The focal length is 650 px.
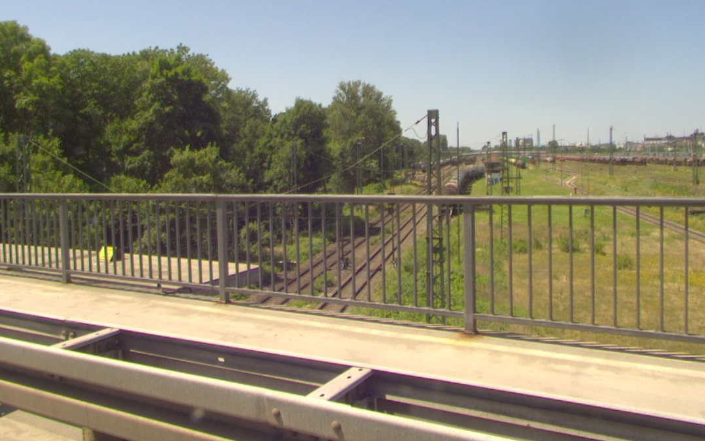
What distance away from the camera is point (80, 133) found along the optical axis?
71.7 metres

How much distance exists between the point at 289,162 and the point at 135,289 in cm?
7076

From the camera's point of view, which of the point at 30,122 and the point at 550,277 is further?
the point at 30,122

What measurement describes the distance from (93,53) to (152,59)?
8156mm

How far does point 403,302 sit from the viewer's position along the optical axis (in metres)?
40.9

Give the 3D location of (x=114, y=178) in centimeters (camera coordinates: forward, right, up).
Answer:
(6080, -2313, 393)

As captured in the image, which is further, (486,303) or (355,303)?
(355,303)

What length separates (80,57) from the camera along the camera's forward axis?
69.5 metres

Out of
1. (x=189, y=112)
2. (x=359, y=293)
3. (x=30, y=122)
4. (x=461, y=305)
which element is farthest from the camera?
(x=189, y=112)

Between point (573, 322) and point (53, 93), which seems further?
point (53, 93)

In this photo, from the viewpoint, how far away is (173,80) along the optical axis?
68.1 metres

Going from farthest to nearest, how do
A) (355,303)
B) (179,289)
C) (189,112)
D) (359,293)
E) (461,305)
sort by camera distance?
(189,112) > (359,293) > (355,303) > (461,305) > (179,289)

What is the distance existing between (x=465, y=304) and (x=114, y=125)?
4510cm

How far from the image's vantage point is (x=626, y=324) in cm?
3745

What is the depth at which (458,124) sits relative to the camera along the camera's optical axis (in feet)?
175

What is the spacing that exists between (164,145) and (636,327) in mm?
46961

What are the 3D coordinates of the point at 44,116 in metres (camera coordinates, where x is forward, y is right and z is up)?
(62.72, -31.34, 10.07)

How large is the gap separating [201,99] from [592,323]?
48.3m

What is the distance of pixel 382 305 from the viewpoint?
41.0 meters

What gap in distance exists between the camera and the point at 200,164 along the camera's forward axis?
5090cm

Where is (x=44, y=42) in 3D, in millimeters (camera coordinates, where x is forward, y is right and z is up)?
(63128, -31759, 17585)

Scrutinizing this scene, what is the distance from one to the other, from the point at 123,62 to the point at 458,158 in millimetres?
39920

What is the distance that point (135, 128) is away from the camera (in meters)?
66.3
